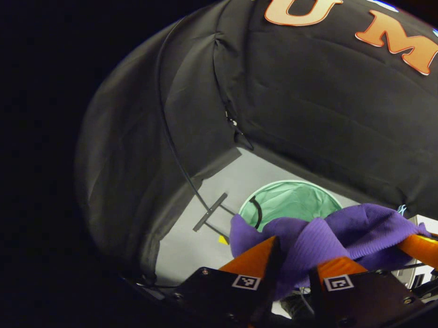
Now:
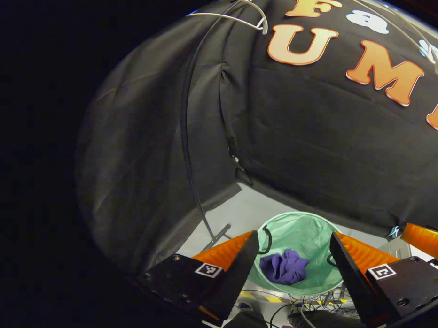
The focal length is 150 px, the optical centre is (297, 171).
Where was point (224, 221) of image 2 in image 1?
[221, 190]
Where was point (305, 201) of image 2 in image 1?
[309, 168]
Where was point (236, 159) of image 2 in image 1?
[234, 123]
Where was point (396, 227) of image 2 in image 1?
[403, 206]
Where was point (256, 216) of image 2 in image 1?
[254, 183]
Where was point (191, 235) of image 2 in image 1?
[186, 207]
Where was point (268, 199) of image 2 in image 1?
[269, 167]
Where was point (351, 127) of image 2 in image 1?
[362, 89]
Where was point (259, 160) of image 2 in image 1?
[259, 124]
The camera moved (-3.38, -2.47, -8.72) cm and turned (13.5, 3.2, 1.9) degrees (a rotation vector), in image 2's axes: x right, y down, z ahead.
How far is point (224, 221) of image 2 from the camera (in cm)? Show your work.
Match in image 1: (221, 190)
Lens distortion: too large to triangulate
Estimated depth ≈ 90.9 cm
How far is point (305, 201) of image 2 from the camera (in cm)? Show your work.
Match in image 1: (309, 168)
Lens distortion: too large to triangulate
Estimated depth ≈ 106.1 cm
